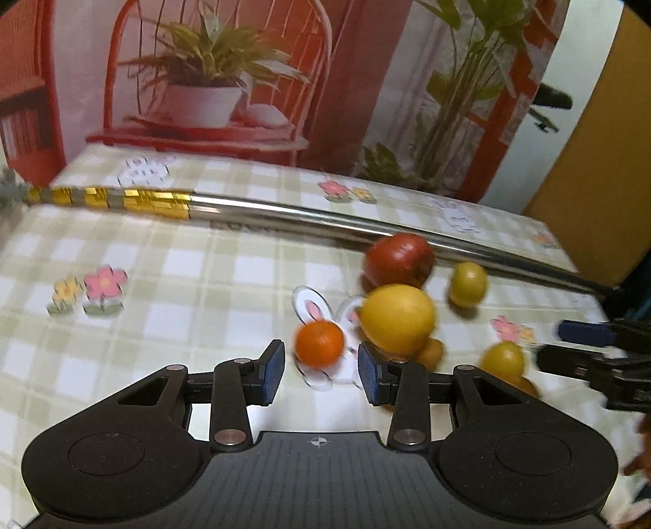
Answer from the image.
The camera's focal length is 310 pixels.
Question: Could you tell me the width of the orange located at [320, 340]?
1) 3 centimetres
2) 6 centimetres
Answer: 1

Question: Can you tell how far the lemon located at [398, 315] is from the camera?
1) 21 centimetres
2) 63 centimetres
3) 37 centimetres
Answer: 1

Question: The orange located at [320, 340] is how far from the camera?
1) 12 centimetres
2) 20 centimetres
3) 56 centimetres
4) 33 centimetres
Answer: 2

